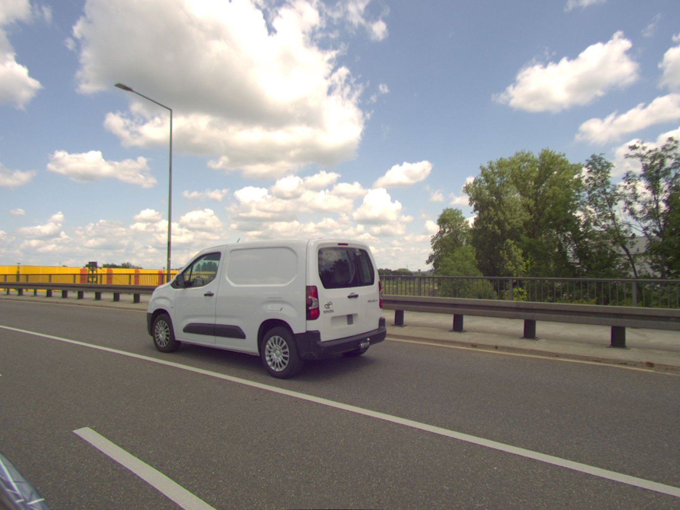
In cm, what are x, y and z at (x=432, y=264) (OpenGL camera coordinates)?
(116, -12, -536)

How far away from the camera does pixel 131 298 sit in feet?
60.3

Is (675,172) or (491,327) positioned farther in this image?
(675,172)

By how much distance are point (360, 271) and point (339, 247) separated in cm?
43

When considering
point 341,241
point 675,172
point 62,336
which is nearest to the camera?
point 341,241

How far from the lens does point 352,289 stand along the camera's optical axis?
470 centimetres

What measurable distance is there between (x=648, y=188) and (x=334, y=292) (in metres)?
36.4

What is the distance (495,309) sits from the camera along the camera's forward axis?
7624mm

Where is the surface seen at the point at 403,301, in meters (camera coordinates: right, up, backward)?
(0.69, -0.49, -4.64)

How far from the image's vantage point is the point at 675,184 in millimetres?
29205

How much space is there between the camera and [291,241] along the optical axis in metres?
5.43

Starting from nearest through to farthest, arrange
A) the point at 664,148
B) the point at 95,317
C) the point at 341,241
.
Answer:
the point at 341,241 → the point at 95,317 → the point at 664,148

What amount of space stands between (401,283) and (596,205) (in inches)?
1415

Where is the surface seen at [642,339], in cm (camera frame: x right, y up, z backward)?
(523, -142, -736)

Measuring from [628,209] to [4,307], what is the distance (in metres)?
37.9

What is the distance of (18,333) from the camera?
9539mm

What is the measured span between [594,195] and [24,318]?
3611 centimetres

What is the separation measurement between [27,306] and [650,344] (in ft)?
65.3

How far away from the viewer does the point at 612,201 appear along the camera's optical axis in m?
31.8

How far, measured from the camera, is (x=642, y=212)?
30.1 meters

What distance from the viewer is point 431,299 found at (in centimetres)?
519

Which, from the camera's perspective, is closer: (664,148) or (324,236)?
(324,236)
